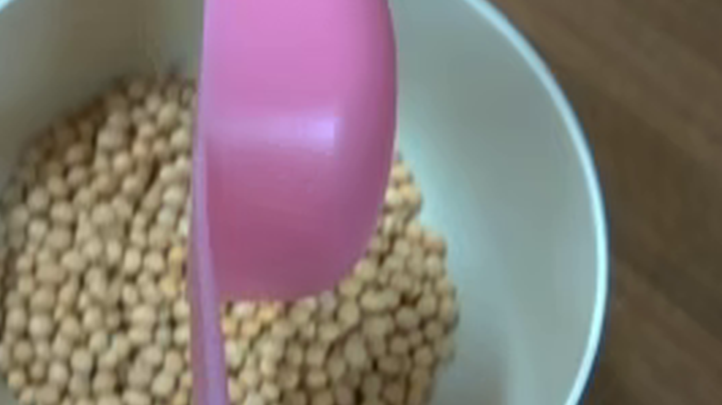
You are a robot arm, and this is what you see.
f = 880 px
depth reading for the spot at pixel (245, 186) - 130 millimeters.
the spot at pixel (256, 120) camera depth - 128 millimeters.
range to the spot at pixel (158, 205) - 242 millimeters.
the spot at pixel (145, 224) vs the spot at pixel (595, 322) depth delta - 37 millimeters.
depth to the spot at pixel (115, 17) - 239 millimeters.
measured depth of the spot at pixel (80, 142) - 245 millimeters.
